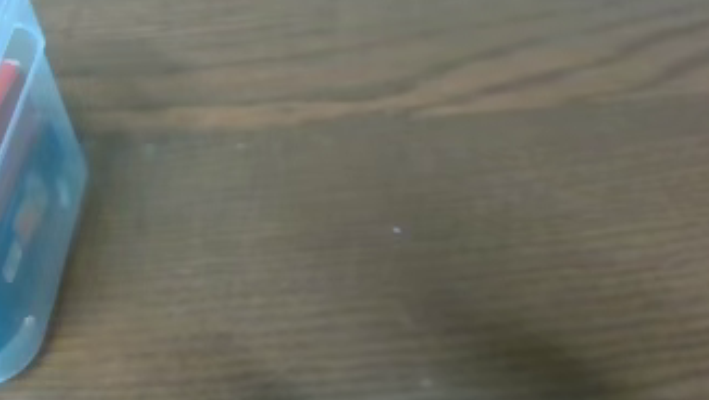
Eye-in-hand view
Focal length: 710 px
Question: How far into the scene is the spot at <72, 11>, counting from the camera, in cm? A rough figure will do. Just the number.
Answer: 38

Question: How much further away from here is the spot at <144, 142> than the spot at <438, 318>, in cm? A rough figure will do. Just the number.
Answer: 6

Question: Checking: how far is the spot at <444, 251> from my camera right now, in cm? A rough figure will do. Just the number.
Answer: 26

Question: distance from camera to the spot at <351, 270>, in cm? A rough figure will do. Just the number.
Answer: 26

